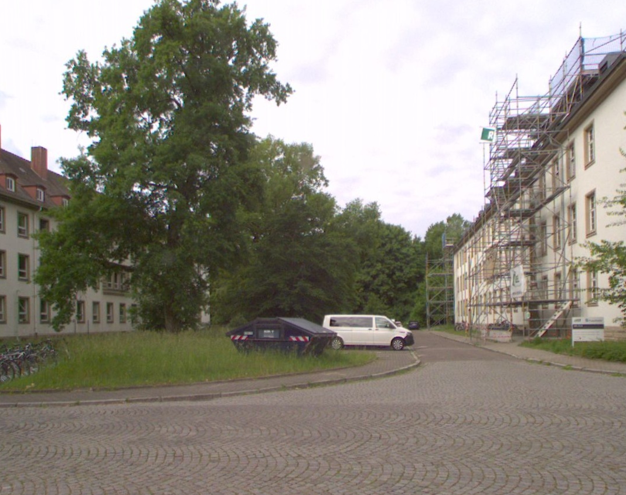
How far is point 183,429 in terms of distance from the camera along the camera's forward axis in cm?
775

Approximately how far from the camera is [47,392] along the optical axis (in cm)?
1334

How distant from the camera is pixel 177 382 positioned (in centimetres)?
1457

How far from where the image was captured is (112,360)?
15.2m

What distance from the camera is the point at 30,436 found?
7572mm

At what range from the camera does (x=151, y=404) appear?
11248 millimetres

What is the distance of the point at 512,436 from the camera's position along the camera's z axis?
706cm

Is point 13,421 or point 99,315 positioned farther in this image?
point 99,315

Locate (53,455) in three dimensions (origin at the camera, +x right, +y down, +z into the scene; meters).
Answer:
(-3.12, 2.46, 6.44)

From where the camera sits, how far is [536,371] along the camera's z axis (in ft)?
54.5

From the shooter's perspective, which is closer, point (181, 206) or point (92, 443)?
point (92, 443)

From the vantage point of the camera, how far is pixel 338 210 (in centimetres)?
5764

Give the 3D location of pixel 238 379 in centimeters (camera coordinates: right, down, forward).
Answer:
(-209, 359, 1525)

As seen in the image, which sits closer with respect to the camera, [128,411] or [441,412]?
[441,412]

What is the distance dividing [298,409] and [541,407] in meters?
4.02

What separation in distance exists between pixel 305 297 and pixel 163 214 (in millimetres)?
16250

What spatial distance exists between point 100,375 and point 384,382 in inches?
294

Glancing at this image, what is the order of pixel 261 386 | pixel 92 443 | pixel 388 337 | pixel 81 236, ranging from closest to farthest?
pixel 92 443, pixel 261 386, pixel 388 337, pixel 81 236

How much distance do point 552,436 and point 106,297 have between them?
5861 cm

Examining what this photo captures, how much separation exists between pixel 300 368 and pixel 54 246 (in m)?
23.3

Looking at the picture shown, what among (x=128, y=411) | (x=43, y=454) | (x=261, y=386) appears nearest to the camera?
(x=43, y=454)

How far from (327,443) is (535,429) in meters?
2.88

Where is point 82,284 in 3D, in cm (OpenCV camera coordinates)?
(-1323, 215, 3194)
